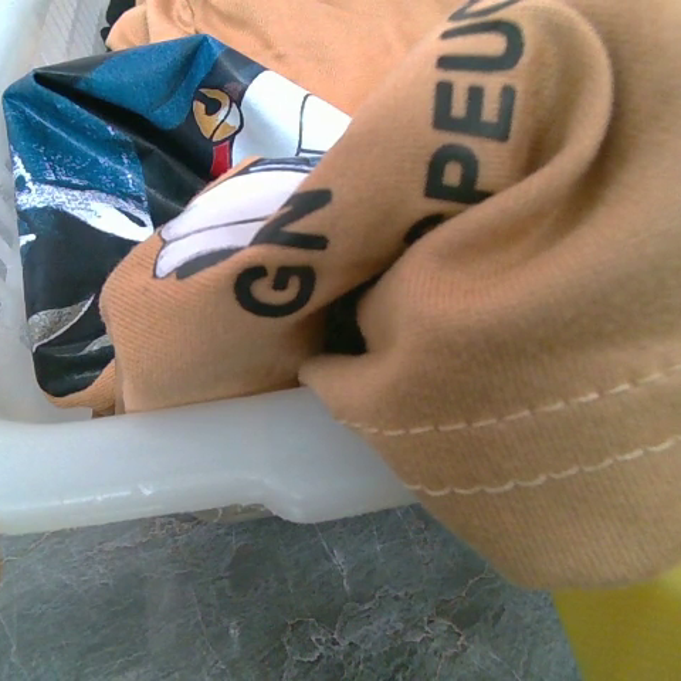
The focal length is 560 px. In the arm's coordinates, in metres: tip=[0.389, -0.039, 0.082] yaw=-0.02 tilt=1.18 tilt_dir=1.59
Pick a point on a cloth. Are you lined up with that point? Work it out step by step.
Cloth: pixel (511, 202)
Where the gripper would land if lowered vertically: (271, 544)
Offset right in the image ~ 0.029 m
Offset up in the image ~ 0.008 m
Image right, in the arm's axes = (cos(yaw), sin(yaw)) = (cos(-0.02), sin(-0.02)) = (1.000, -0.020)
Image up, in the arm's axes = (-sin(yaw), cos(yaw)) = (0.020, 1.000)
Move = offset right * image right + offset up * image up = 0.029 * (1.000, -0.020) + 0.008 * (0.020, 1.000) = (0.029, 0.007) m
Target = tip + move = (0.389, -0.039) + (0.029, 0.007) = (0.418, -0.032) m
Distance to move = sqrt(0.029**2 + 0.007**2) = 0.030 m
Lined up (within 0.02 m)? 0.030 >= 0.02, so no
